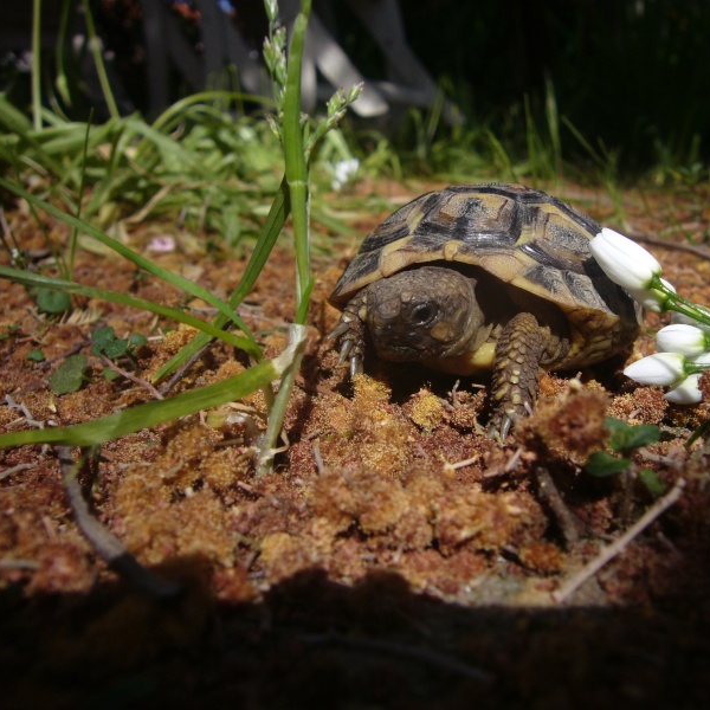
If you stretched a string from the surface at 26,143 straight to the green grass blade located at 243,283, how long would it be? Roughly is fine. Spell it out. Eleven centimetres.
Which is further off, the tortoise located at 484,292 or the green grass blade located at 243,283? The tortoise.
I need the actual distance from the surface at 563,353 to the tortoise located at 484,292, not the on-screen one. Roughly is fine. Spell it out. Two centimetres.
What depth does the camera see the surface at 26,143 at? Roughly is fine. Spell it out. Seventeen centimetres.
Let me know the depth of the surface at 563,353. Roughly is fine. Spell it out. Thirteen centimetres.
